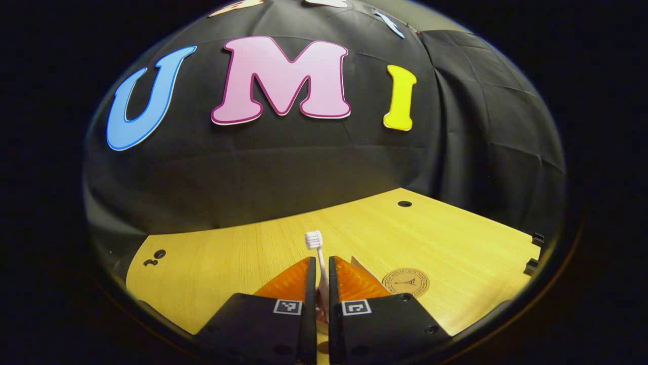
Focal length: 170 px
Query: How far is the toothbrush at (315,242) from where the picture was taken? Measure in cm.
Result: 14.6cm
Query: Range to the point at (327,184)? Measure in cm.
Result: 48.6cm
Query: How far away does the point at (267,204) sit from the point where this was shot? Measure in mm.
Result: 432mm
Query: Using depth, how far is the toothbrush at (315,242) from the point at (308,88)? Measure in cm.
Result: 39.0cm
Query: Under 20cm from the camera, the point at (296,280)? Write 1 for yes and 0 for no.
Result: 1
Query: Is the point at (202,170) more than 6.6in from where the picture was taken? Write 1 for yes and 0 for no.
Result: 1
